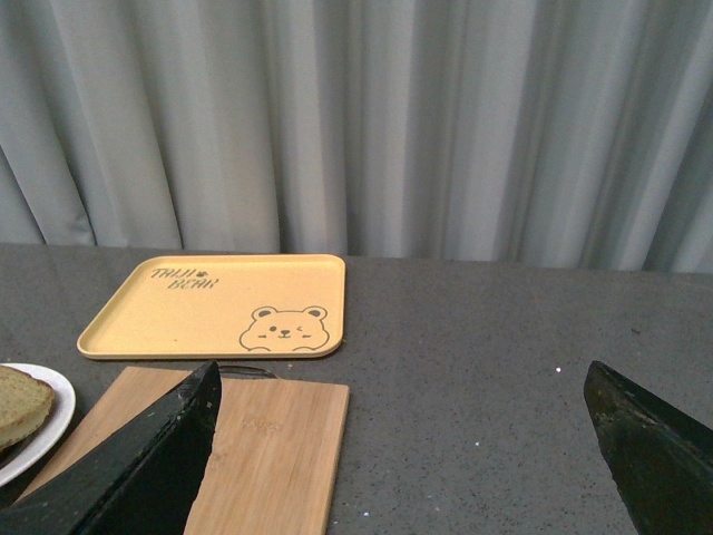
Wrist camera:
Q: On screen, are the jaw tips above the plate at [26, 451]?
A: yes
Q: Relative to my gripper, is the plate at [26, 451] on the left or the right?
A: left
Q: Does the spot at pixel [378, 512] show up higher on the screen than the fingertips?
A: no
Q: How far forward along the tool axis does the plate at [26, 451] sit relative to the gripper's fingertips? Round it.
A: 7 in
